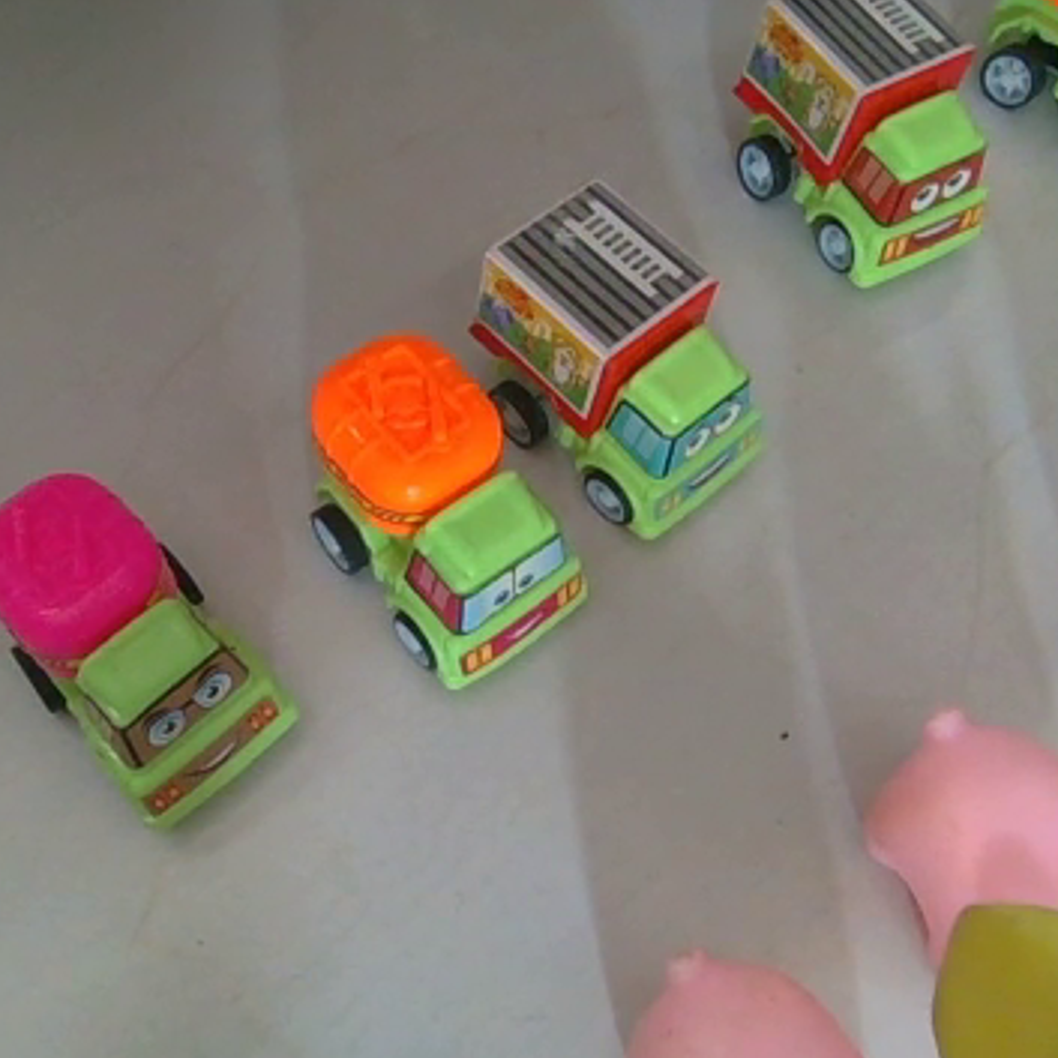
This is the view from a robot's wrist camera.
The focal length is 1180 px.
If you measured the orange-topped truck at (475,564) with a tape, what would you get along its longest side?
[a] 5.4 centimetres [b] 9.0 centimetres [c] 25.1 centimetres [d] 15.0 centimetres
[a] 5.4 centimetres
